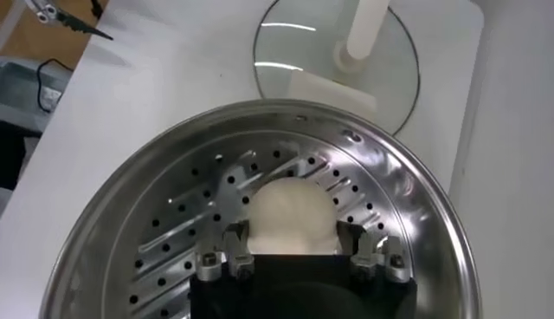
Q1. Camera distance of the surface at x=471, y=100? Answer in inches.
A1. Approximately 19.6 in.

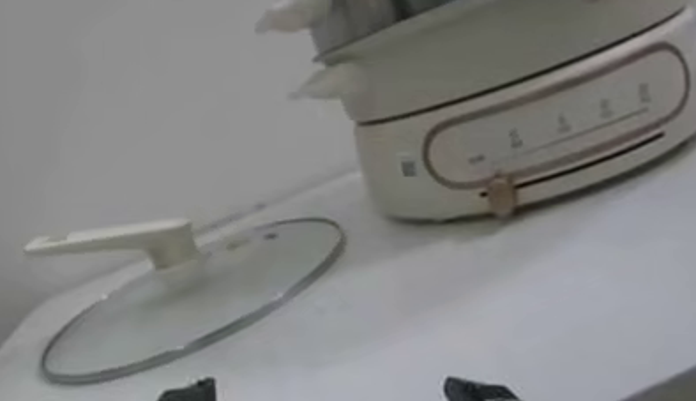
Q2. Camera distance of the surface at x=479, y=211? Answer in inches.
A2. Approximately 16.4 in.

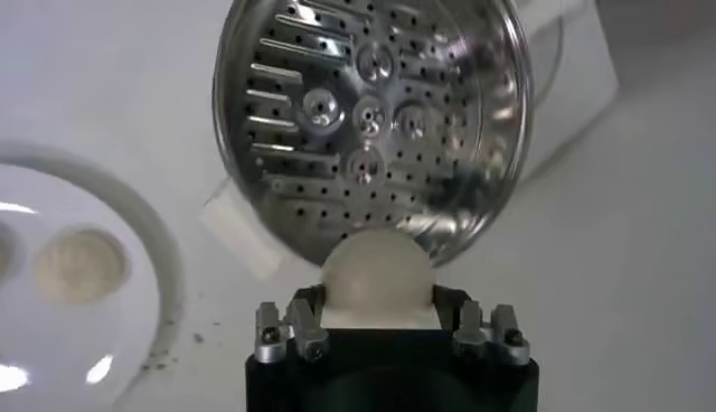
Q3. Camera distance of the surface at x=86, y=41? Answer in inches.
A3. Approximately 15.5 in.

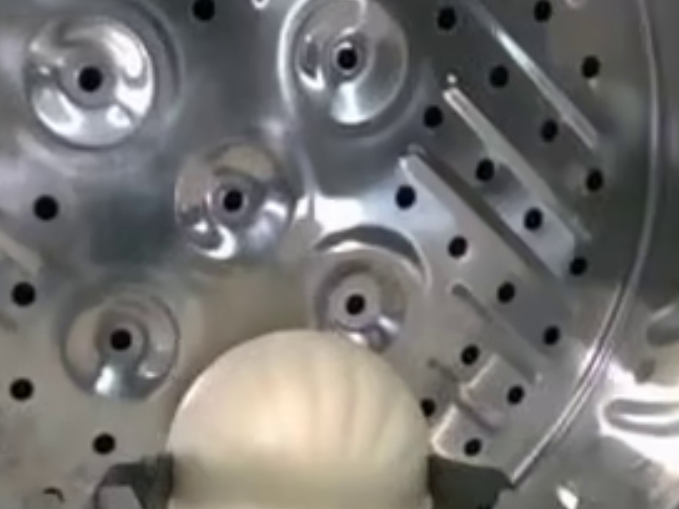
Q4. Camera distance of the surface at x=133, y=255? Answer in inches.
A4. Approximately 9.1 in.

